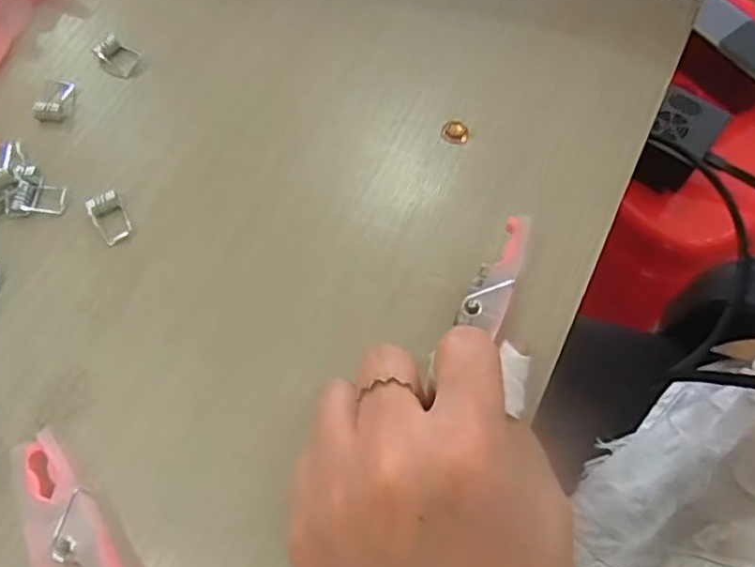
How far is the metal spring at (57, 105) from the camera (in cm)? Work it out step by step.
Edges: (33, 105), (74, 105)
Physical span ~ 2.0 cm
Span in pixels = 74 - 33 = 41 px
Focal length ~ 640 px
Depth = focal length * physical span / span in pixels = 640 * 2.0 / 41 = 31.2 cm
